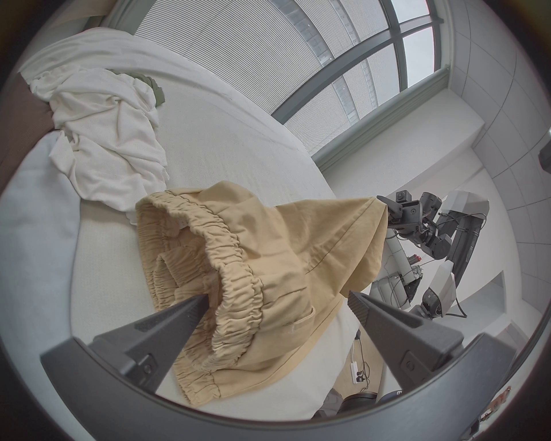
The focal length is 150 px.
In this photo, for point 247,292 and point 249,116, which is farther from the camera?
point 249,116

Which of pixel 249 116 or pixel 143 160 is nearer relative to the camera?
pixel 143 160

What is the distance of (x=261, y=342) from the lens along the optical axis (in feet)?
0.284

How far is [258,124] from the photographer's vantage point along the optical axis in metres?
0.598

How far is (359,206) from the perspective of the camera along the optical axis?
241 mm

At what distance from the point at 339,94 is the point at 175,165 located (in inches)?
67.35

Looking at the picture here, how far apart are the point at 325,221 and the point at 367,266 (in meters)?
0.107

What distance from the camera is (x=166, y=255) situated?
0.102 meters

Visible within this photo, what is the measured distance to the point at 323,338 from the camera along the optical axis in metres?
0.221

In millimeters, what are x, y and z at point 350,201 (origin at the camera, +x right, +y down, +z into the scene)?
(135, -35, 248)

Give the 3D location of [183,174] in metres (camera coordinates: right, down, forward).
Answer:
(-0.133, -0.068, 0.191)

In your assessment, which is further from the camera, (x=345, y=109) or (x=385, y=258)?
(x=385, y=258)

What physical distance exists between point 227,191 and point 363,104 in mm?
2022

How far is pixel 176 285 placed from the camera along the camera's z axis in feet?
0.372

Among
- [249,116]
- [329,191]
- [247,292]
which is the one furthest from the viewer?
[329,191]

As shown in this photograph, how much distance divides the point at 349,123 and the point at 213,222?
6.733 feet

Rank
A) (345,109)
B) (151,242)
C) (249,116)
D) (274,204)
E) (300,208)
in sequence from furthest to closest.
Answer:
(345,109) > (249,116) > (274,204) > (300,208) > (151,242)

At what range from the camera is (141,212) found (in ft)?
0.352

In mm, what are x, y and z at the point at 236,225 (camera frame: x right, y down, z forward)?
(-27, 3, 105)

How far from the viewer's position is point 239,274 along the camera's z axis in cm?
8.1

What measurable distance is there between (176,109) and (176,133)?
9.8cm

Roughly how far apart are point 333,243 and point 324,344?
191 mm

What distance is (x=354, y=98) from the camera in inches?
47.06
